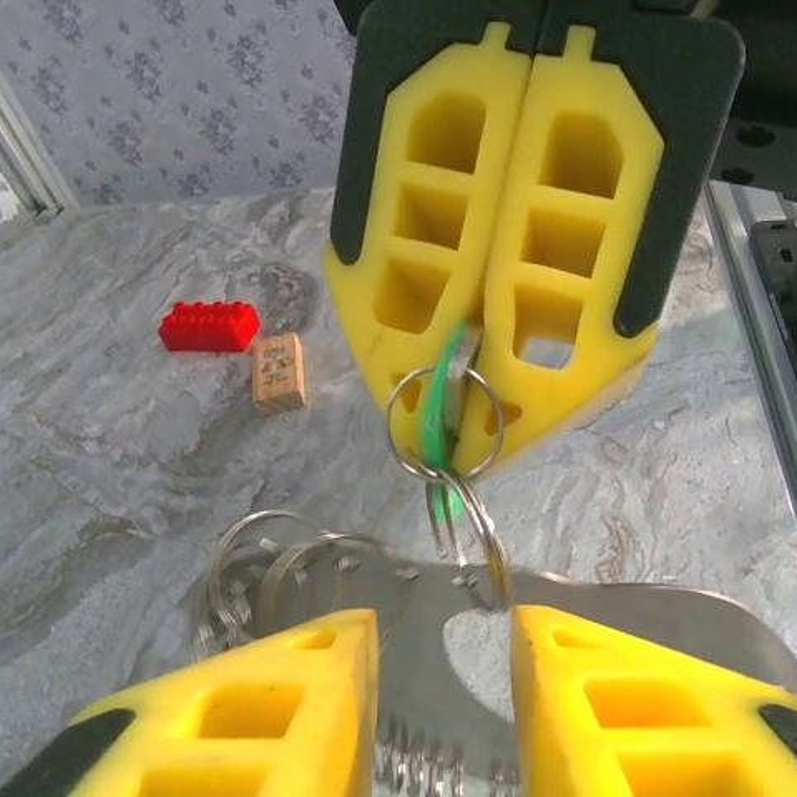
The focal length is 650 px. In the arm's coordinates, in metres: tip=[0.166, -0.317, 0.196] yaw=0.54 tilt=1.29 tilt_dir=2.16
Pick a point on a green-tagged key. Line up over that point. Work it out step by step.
Green-tagged key: pixel (440, 464)
Where the gripper would land: below the picture
Error right in the picture: about 0.003 m
Error up in the picture: about 0.022 m
Picture right, in the arm's axes = (cos(yaw), sin(yaw)) = (cos(0.54), sin(0.54)) = (0.858, 0.514)
Picture up, in the arm's axes = (-sin(yaw), cos(yaw)) = (-0.514, 0.858)
Move = error right * picture right + error up * picture up = 0.003 * (0.858, 0.514) + 0.022 * (-0.514, 0.858) = (-0.009, 0.020) m
New position = tip + move = (0.166, -0.317) + (-0.009, 0.020) = (0.157, -0.297) m
Distance to move = sqrt((-0.009)^2 + 0.020^2) = 0.022 m
Lined up already (within 0.02 m)? 0.022 >= 0.02, so no
